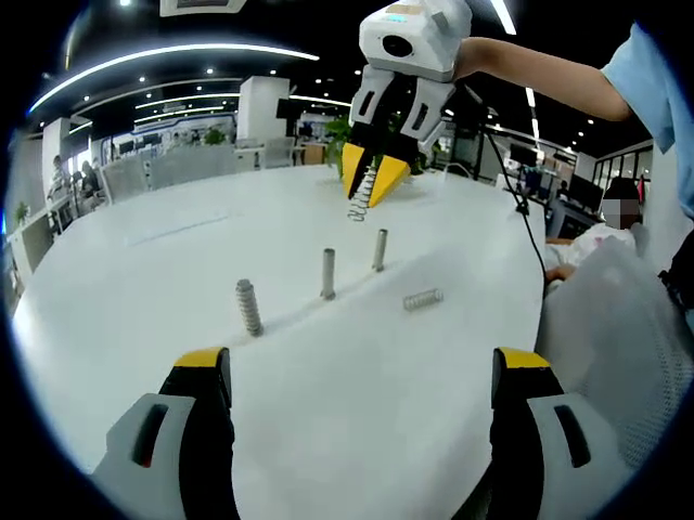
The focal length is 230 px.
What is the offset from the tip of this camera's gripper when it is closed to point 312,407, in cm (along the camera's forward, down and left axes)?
(2.5, 5.7, 3.6)

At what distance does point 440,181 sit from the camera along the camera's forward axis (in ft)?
3.779

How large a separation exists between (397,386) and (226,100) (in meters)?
6.549

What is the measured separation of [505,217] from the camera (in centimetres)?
68.9

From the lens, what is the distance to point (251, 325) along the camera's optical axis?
188 mm

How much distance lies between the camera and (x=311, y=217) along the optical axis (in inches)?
18.98

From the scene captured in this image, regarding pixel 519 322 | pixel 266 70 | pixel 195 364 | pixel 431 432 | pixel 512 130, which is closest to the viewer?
pixel 195 364

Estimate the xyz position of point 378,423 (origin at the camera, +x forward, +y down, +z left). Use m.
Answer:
(0.133, 0.124, -0.016)

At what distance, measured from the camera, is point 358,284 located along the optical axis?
286 millimetres

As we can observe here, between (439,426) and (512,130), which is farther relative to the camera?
(512,130)

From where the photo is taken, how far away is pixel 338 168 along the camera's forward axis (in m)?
0.721

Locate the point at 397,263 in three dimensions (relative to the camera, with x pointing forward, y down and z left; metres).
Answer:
(0.338, 0.016, -0.061)

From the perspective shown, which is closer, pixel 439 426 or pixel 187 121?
pixel 439 426

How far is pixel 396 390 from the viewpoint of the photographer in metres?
0.159

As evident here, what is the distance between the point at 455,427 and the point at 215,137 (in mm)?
3406

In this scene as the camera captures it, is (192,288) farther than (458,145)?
No

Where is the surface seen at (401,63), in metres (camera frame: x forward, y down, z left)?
(0.133, -0.150, -0.036)

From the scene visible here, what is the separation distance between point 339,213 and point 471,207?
1.600 ft

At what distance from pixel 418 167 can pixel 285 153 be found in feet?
9.321

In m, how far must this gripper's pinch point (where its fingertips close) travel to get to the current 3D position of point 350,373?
0.071

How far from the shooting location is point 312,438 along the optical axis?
0.118 meters

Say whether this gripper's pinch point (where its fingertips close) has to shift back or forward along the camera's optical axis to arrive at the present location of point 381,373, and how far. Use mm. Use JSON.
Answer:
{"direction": "forward", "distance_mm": 59}

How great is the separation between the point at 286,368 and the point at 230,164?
1083 mm

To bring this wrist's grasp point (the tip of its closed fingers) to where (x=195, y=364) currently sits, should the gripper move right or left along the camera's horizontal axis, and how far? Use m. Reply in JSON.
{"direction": "left", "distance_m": 0.072}

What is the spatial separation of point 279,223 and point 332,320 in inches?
10.94

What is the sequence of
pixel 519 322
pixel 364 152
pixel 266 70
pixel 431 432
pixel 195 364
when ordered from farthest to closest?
pixel 266 70, pixel 519 322, pixel 364 152, pixel 431 432, pixel 195 364

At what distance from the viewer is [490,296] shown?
0.279m
